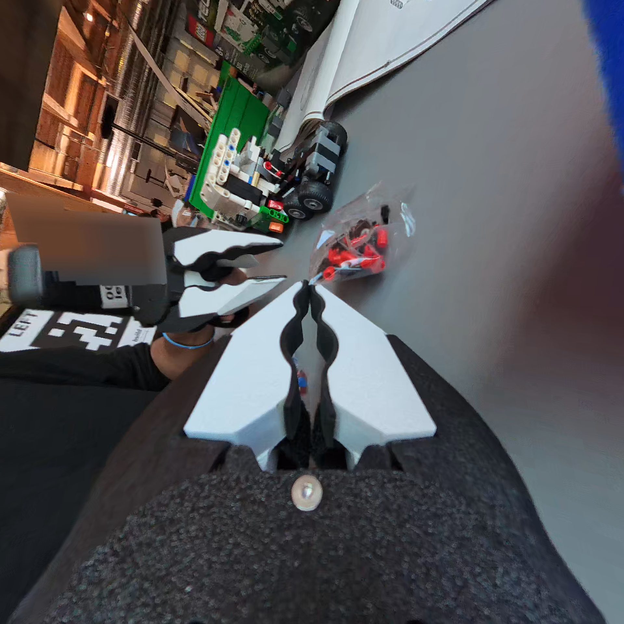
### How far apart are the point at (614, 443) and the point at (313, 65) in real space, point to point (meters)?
0.507

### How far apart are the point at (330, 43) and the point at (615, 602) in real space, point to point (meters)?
0.448

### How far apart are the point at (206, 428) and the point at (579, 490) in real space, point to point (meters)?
0.102

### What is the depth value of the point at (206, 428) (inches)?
2.6

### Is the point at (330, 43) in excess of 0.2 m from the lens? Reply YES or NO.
YES

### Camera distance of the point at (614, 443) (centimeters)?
6.9

